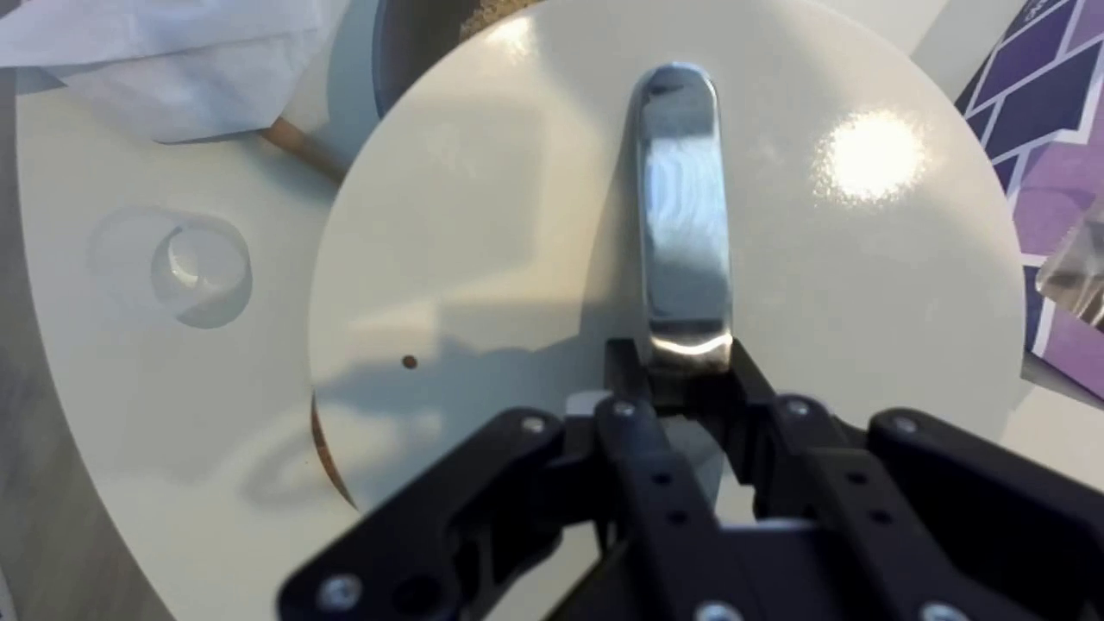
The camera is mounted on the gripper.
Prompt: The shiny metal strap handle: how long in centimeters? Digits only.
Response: 8.0

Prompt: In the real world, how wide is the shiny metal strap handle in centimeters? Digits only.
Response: 2.1

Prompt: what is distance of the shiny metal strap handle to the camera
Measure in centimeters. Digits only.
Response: 15.8

